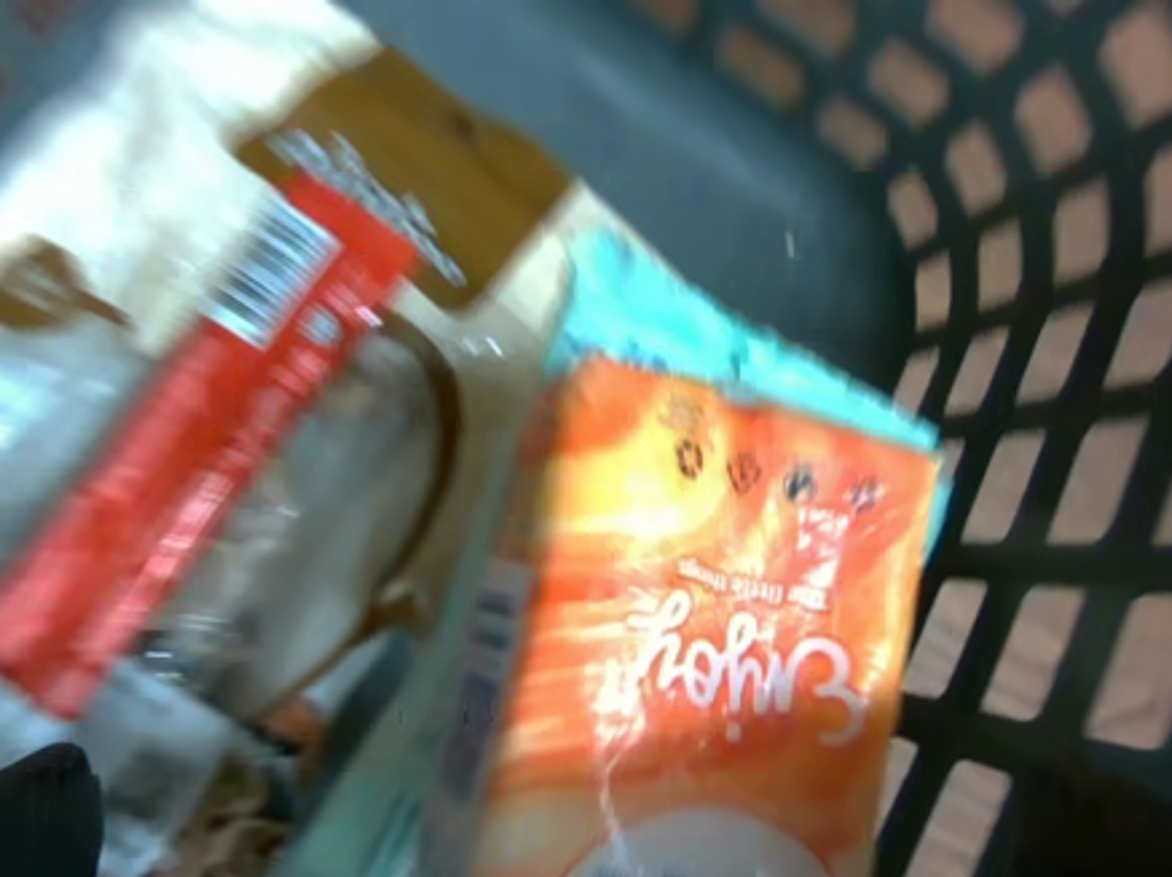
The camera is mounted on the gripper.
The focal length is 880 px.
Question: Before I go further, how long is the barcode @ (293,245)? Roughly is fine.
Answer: 3 cm

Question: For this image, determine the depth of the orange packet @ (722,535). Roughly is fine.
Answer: 10 cm

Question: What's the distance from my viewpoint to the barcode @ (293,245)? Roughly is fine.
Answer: 20 cm

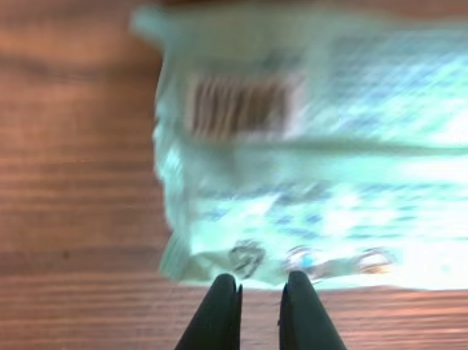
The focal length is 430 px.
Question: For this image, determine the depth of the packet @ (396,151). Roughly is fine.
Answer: 12 cm

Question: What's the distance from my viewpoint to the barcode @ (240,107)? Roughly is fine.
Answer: 12 cm

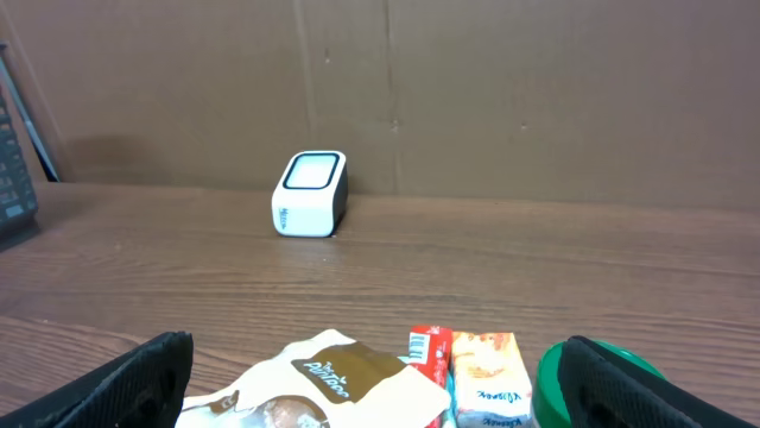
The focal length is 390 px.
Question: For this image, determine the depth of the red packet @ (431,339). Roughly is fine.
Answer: 31 cm

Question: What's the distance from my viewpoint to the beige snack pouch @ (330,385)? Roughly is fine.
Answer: 27 cm

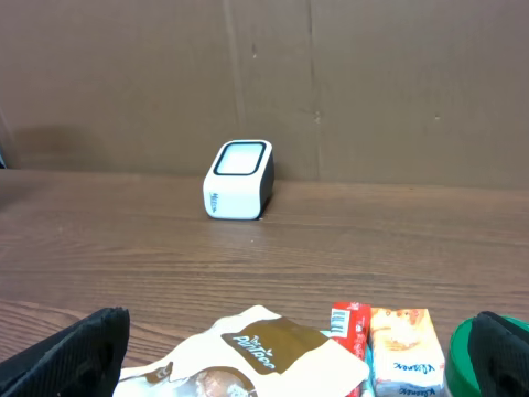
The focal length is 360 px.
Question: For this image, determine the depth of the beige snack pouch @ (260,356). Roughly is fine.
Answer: 27 cm

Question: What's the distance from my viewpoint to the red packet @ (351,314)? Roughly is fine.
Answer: 31 cm

